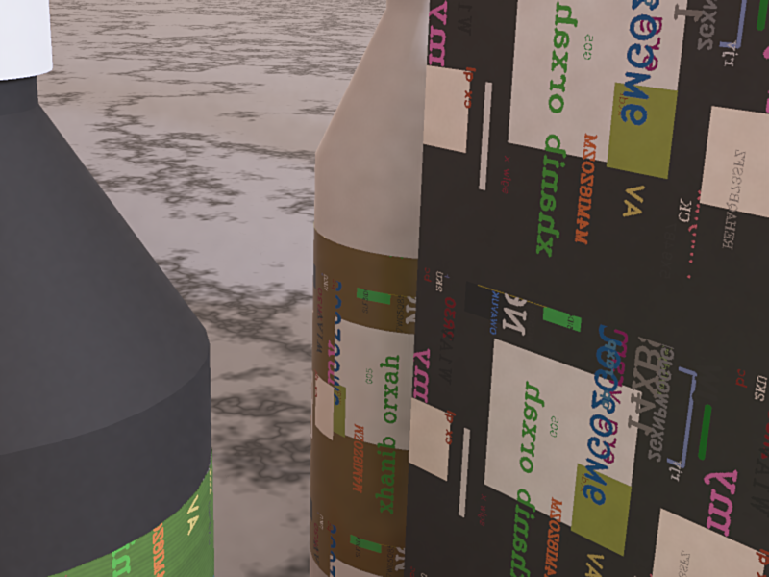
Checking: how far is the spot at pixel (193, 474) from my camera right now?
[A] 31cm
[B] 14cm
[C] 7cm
[B] 14cm
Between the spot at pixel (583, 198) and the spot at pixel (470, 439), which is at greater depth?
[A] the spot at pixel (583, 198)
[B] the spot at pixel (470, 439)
[B] the spot at pixel (470, 439)
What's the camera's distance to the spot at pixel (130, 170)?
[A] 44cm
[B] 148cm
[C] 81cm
[C] 81cm
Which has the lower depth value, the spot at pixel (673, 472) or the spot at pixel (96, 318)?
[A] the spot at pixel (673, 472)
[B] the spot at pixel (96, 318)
[B] the spot at pixel (96, 318)
